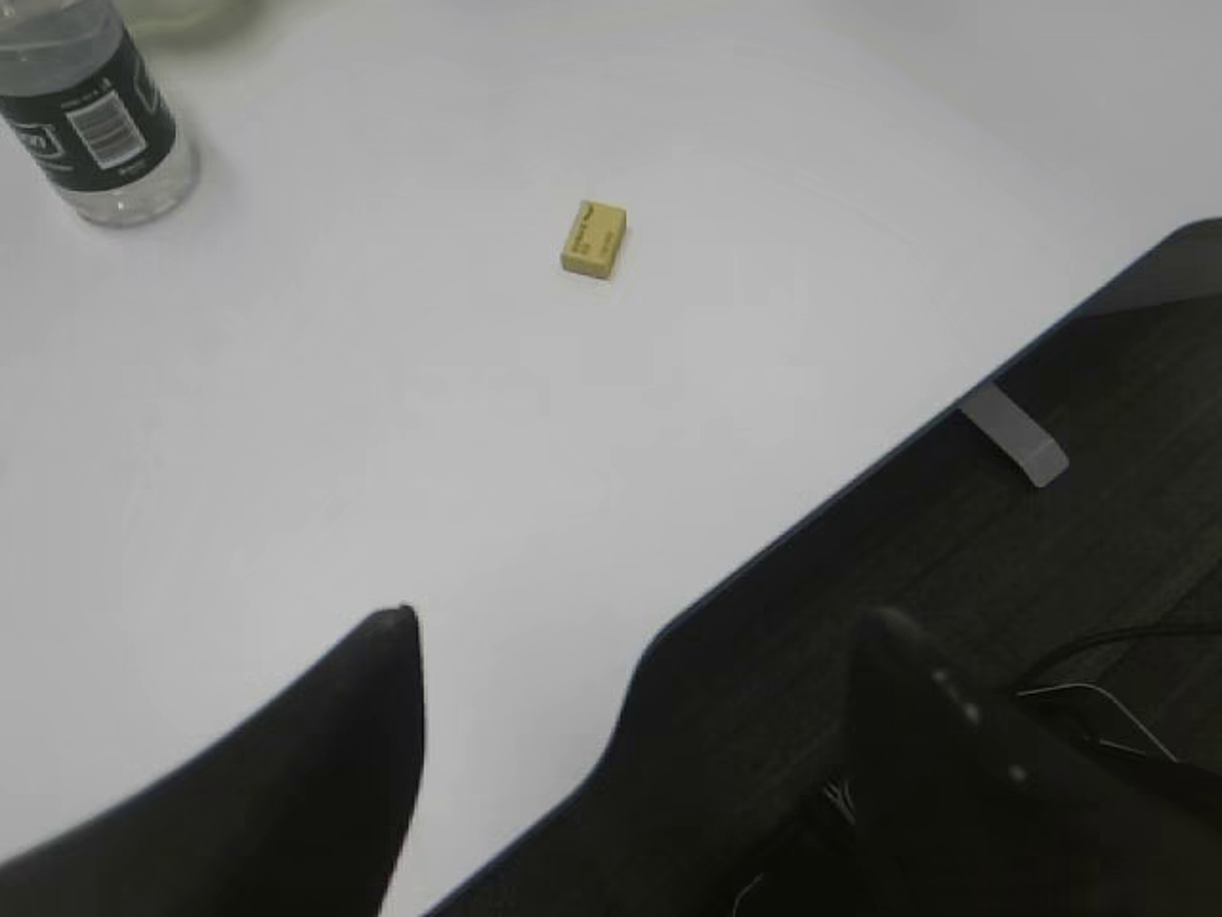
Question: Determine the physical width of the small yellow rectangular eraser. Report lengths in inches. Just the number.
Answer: 0.9

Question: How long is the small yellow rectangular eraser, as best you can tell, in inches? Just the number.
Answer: 1.3

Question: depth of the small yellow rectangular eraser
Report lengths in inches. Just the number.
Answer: 15.9

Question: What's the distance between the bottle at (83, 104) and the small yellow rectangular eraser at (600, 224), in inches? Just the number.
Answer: 7.8

